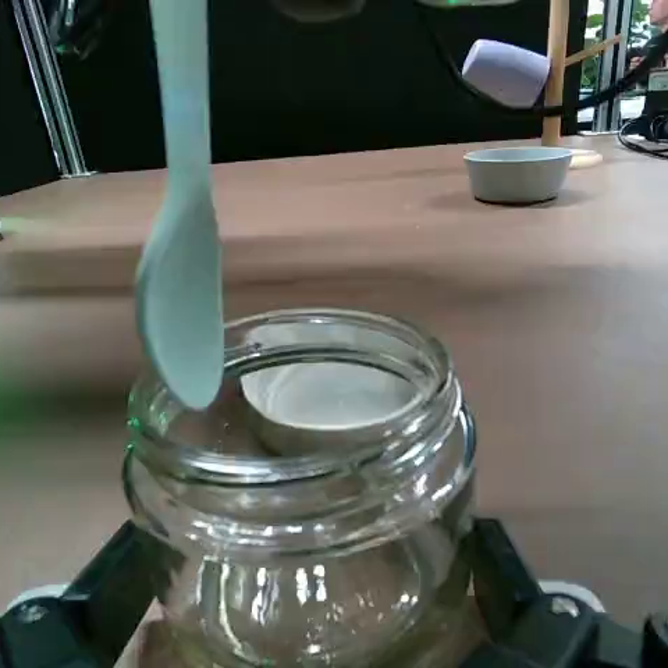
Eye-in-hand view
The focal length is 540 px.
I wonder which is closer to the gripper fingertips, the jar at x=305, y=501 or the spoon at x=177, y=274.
jar
